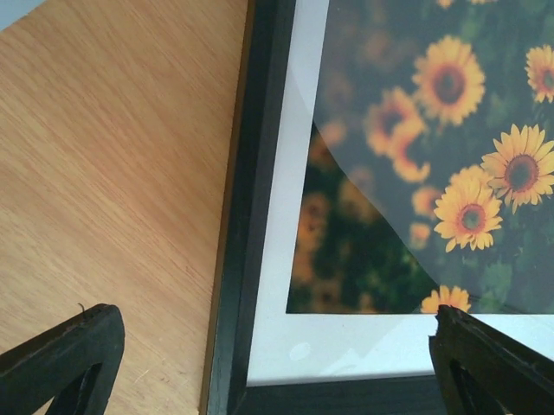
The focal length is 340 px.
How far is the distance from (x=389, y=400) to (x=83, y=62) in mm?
272

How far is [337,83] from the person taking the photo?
19.8cm

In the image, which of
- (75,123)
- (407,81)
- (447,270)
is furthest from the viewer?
(447,270)

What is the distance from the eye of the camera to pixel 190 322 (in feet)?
0.638

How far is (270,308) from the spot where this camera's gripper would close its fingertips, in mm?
108

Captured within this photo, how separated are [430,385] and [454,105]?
19.5 centimetres

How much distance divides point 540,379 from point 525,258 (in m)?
0.251

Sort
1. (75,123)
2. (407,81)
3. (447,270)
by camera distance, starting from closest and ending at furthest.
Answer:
(75,123) < (407,81) < (447,270)

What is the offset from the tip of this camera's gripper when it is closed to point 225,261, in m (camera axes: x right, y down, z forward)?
(-0.027, -0.003, 0.088)

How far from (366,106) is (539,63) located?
0.475 ft

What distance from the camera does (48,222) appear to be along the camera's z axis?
16.7 cm

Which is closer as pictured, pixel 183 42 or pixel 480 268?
pixel 183 42

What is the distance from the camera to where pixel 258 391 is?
0.200 meters

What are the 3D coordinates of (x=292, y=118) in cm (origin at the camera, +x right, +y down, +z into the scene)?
(1.0, -4.9, 19.2)

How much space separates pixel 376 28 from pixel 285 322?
0.605ft

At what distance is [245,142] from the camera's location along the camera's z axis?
0.575 feet

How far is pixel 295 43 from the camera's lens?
0.615 feet

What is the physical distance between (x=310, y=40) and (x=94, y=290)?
0.180m

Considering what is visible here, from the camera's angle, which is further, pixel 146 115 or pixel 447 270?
pixel 447 270

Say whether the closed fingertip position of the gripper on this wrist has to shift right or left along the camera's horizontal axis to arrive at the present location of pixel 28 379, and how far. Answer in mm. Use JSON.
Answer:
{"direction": "left", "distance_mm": 45}

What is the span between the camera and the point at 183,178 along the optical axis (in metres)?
0.184

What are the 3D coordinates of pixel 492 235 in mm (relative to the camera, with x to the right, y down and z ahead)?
(159, 22, 246)

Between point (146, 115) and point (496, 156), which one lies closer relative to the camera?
point (146, 115)

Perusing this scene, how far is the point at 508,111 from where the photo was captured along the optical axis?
0.237 metres

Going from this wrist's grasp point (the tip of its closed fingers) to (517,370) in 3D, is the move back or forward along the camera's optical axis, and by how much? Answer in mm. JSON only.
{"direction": "back", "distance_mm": 34}

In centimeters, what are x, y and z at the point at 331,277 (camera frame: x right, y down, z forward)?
(3.5, 4.5, 21.0)

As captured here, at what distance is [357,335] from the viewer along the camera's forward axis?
220mm
